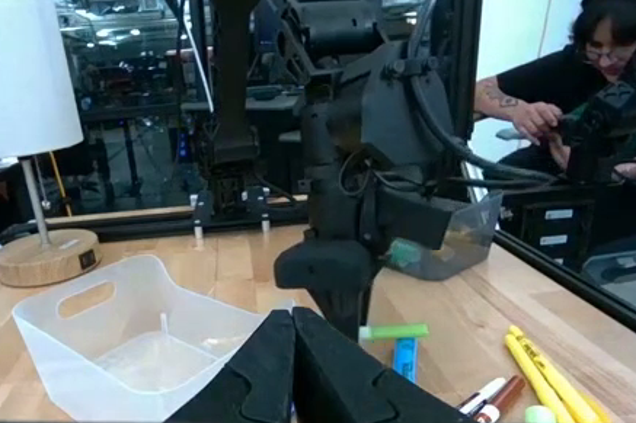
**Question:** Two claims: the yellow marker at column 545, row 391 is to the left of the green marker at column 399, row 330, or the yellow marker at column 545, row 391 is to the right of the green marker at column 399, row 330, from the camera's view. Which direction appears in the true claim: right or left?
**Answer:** Right.

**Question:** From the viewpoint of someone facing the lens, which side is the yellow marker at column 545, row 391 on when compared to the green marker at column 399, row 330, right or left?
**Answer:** Left.

